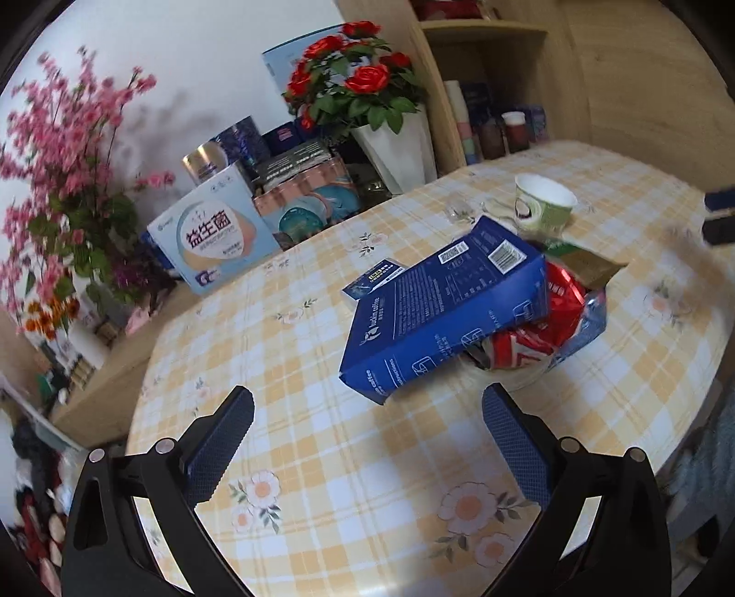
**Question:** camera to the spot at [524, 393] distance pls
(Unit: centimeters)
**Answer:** Somewhere near 18.9 centimeters.

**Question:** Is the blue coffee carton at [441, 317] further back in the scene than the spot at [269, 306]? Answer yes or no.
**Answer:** no

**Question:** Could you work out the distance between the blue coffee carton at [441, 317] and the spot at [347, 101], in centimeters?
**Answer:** I'd say 47.2 centimeters.

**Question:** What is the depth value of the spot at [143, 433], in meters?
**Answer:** 0.302 meters, roughly.

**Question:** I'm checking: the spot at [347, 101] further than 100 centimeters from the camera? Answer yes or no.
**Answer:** no

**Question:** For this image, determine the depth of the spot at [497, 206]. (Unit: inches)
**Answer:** It's about 14.5 inches away.

